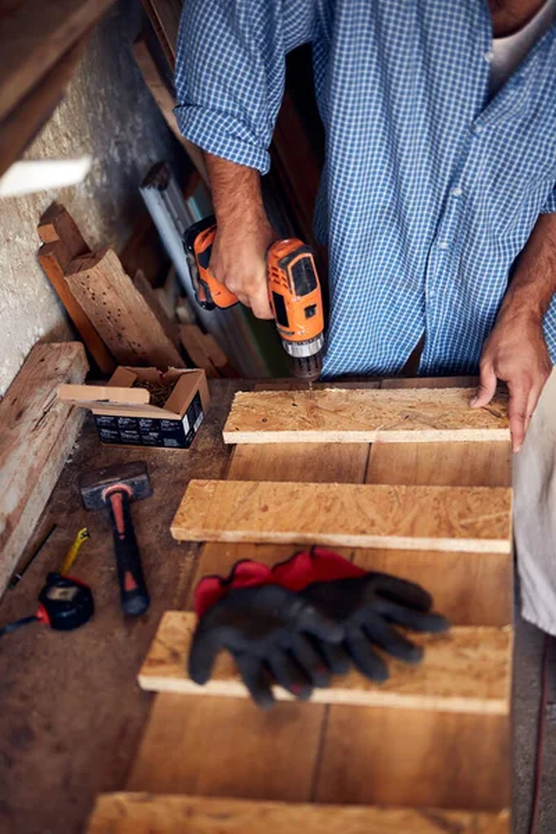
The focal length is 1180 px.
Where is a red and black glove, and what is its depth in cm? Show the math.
Pixel: (331, 601)
Endpoints: (198, 628), (442, 617)
Apparent size = √((442 - 198)² + (628 - 617)²) = 244 px
Real size ≈ 22.8 cm
Distance from the camera = focal length · real size / apparent size = 1180 · 22.8 / 244 = 110.3 cm
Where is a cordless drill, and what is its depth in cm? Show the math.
Pixel: (281, 293)
Endpoints: (188, 230), (323, 337)
Apparent size = √((323 - 188)² + (337 - 230)²) = 172 px
Real size ≈ 19.4 cm
Distance from the camera = focal length · real size / apparent size = 1180 · 19.4 / 172 = 133.1 cm
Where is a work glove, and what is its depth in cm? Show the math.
Pixel: (264, 641)
Endpoints: (195, 631), (337, 642)
Apparent size = √((337 - 195)² + (642 - 631)²) = 142 px
Real size ≈ 13.0 cm
Distance from the camera = focal length · real size / apparent size = 1180 · 13.0 / 142 = 108.0 cm
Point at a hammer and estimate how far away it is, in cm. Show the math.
Pixel: (123, 527)
Endpoints: (111, 466), (136, 616)
Apparent size = √((136 - 111)² + (616 - 466)²) = 152 px
Real size ≈ 16.9 cm
Distance from the camera = focal length · real size / apparent size = 1180 · 16.9 / 152 = 131.2 cm
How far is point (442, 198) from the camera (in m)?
1.348
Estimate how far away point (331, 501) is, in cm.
123.6
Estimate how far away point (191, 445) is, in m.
1.400
